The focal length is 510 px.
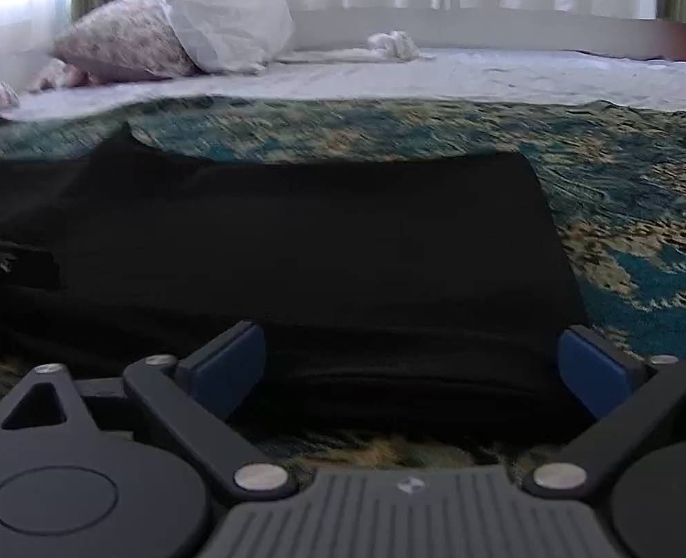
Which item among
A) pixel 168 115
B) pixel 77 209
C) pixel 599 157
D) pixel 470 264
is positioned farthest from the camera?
pixel 168 115

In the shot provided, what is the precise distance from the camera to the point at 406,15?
1577 mm

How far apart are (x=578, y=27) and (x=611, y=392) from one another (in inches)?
71.75

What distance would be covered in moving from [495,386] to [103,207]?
0.278 m

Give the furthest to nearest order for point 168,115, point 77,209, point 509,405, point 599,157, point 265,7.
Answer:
point 265,7, point 168,115, point 599,157, point 77,209, point 509,405

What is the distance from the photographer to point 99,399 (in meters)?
0.086

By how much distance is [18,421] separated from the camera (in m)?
0.075

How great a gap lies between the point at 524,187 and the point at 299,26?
163.5 cm

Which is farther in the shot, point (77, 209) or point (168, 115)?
point (168, 115)

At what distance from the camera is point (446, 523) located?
0.172ft

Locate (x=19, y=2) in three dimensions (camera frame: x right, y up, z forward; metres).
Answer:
(-1.207, 0.906, 1.372)

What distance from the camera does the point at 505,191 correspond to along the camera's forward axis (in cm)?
26.5

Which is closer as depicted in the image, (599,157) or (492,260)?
(492,260)

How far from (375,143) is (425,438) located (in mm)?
360

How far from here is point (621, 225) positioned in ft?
0.871

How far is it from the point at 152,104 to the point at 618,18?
160.2cm

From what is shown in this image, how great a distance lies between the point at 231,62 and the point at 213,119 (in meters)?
0.619

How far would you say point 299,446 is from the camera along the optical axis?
0.433 ft

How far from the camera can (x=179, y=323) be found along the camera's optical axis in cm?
16.7

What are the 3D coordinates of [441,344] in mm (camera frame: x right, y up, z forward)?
(27, -19, 141)

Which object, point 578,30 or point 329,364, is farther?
point 578,30

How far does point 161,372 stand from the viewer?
0.095m

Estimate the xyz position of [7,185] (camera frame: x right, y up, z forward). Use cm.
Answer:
(-29.5, 6.7, 37.3)
